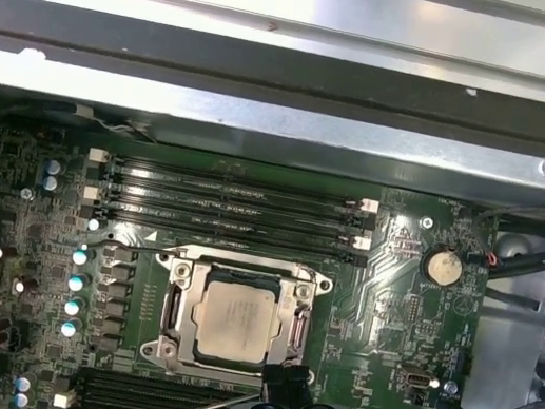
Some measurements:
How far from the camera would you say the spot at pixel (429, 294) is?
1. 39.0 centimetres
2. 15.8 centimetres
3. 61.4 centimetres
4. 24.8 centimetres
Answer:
4
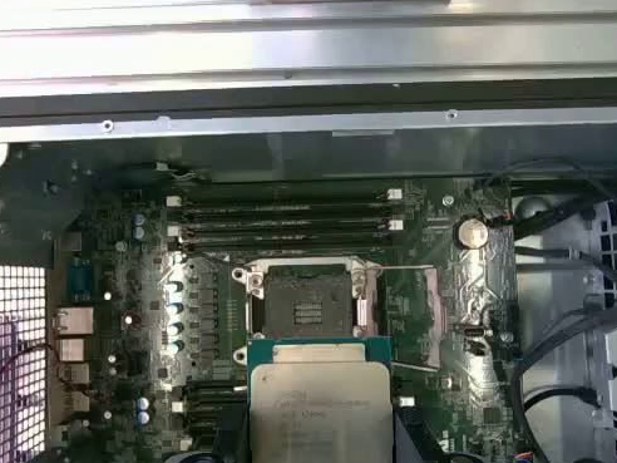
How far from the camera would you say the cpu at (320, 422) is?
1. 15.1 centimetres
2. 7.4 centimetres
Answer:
1
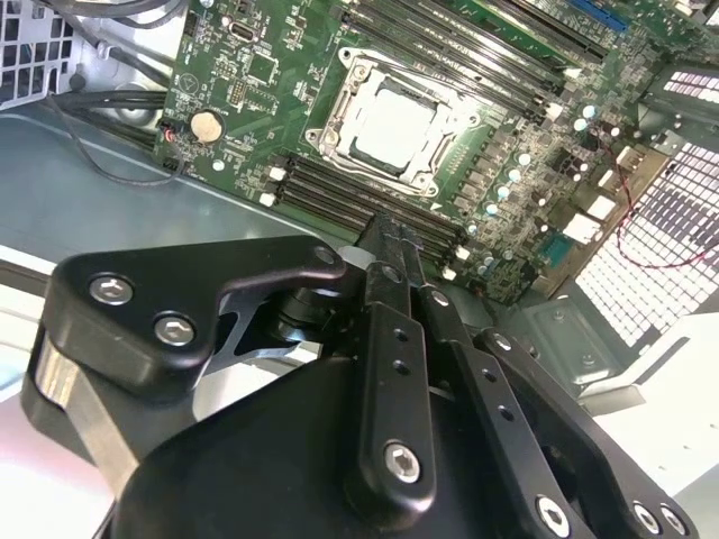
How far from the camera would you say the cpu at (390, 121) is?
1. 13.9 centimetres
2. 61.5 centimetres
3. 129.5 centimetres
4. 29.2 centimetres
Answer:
4
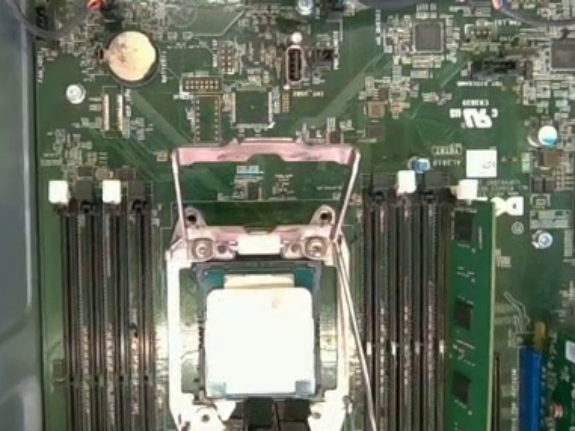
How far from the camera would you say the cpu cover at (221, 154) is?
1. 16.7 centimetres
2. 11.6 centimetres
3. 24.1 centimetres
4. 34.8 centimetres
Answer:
3
